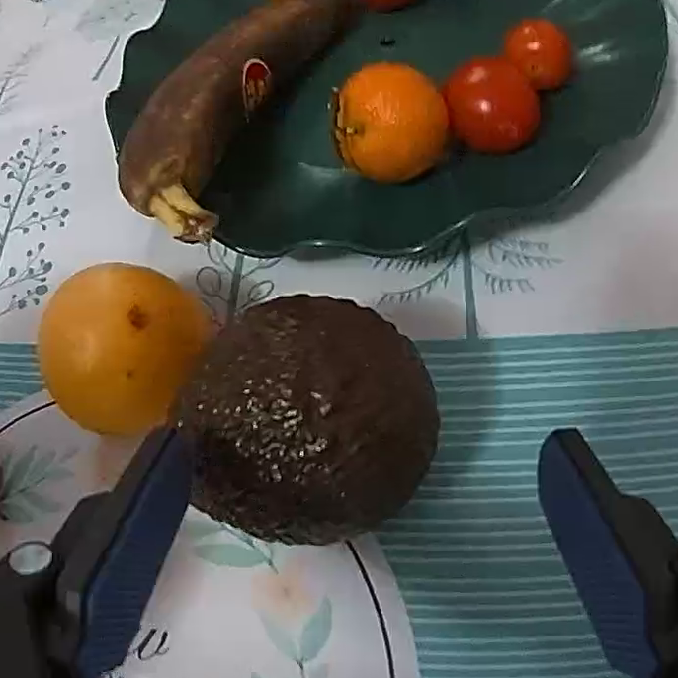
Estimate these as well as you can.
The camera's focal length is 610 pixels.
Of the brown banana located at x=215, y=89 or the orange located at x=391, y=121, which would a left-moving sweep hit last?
The brown banana.
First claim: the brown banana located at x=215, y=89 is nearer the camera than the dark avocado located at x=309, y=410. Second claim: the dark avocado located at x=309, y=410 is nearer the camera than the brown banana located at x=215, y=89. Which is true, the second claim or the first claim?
The second claim.
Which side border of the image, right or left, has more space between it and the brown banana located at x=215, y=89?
Right.
